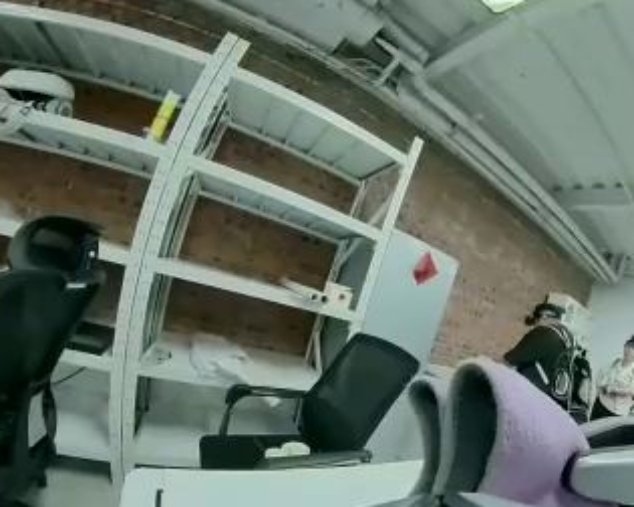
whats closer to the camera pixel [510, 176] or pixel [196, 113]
Pixel [196, 113]
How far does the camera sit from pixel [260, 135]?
About 2.06 m
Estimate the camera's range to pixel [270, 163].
About 2.12 m
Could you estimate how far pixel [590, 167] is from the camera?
About 2.15 m
